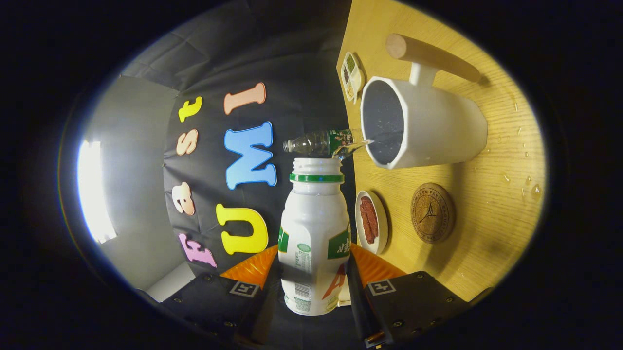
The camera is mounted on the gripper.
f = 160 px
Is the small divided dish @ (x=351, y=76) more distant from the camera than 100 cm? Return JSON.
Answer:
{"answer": false}
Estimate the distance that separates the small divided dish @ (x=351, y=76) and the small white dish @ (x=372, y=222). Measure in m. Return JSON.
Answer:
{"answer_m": 0.539}
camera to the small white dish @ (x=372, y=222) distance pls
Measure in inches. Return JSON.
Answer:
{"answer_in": 15.2}
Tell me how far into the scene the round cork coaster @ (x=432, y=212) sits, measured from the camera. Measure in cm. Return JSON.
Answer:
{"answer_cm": 18.5}
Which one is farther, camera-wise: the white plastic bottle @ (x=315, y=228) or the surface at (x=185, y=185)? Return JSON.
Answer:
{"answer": "surface at (x=185, y=185)"}
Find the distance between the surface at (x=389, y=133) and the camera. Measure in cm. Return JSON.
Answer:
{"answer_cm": 14.0}
